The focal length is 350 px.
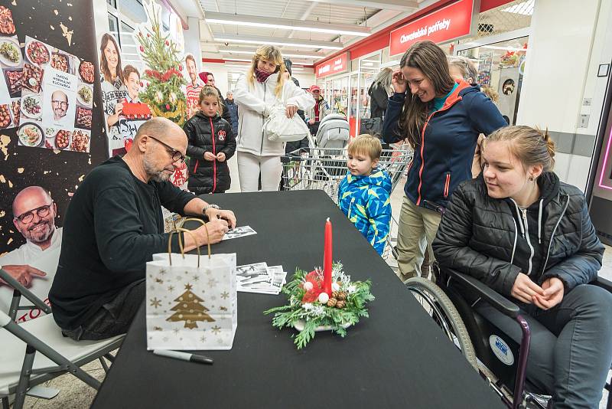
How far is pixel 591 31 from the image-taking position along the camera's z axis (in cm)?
370

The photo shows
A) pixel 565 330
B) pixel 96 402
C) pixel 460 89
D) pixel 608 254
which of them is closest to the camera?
pixel 96 402

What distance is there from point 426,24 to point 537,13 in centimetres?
287

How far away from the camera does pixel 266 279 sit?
3.82 feet

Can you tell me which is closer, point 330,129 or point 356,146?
point 356,146

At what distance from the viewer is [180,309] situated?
0.82 m

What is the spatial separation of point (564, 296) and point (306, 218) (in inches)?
44.8

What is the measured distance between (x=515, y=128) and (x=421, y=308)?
2.82 feet

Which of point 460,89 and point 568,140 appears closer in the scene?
point 460,89

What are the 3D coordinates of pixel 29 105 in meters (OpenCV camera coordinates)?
(-1.42, -0.51, 1.78)

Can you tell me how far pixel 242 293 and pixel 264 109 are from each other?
2.35 meters

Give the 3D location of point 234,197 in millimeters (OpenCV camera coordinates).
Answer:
(-471, -48, 2275)

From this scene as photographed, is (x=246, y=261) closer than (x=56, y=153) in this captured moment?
Yes

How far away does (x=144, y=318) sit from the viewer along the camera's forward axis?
0.98 metres

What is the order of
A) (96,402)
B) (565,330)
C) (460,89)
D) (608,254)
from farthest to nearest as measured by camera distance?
(608,254) > (460,89) > (565,330) > (96,402)

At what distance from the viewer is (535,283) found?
4.37 ft

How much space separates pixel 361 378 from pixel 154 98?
3822 mm

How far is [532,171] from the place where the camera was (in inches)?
53.2

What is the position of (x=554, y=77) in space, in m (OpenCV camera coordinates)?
(2.98, -1.52, 4.15)

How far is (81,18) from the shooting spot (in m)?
2.19

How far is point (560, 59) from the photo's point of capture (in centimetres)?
407

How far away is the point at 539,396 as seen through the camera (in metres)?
1.15

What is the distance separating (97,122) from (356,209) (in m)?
1.88
